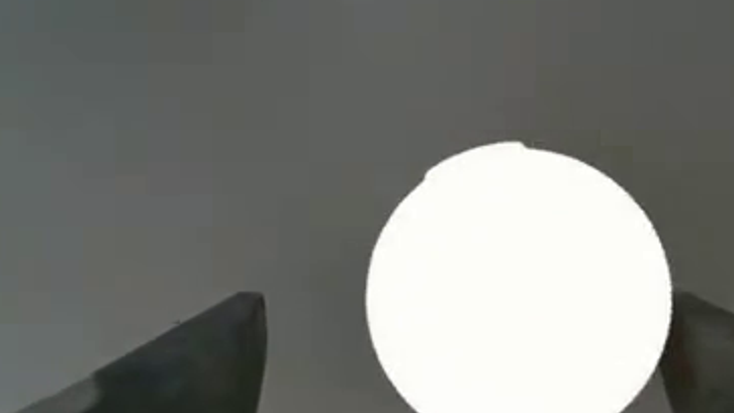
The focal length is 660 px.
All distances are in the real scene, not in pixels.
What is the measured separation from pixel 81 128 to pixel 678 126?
155 millimetres

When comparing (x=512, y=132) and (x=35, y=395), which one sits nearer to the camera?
(x=512, y=132)

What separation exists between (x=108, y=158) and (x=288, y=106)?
0.053 meters

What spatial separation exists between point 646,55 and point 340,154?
0.255 ft

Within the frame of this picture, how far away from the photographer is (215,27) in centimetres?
17.5

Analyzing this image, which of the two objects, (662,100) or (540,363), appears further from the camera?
(662,100)

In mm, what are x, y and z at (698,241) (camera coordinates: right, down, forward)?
(78, 8, 148)

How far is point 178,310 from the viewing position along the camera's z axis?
0.178 metres

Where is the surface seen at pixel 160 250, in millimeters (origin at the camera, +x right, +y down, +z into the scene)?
(-55, 12, 179)

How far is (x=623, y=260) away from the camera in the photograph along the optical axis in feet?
0.299

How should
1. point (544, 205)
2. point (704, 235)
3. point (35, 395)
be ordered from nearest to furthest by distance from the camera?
point (544, 205)
point (704, 235)
point (35, 395)

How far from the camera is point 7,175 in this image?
0.623ft

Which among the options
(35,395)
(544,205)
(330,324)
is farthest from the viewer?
(35,395)

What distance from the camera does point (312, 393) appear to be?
17.0cm

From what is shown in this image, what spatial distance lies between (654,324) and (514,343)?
0.020 meters

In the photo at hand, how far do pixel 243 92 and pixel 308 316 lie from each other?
0.061m

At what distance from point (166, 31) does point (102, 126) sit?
3.1cm

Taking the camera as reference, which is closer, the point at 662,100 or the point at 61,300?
the point at 662,100

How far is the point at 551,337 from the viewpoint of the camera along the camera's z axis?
0.308 feet

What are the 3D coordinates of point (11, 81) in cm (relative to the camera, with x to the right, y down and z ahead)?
(-9.9, -3.5, 18.9)

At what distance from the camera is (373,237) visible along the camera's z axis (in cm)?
16.6

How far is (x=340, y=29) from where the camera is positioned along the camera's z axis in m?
0.167

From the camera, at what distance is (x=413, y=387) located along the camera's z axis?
97 mm
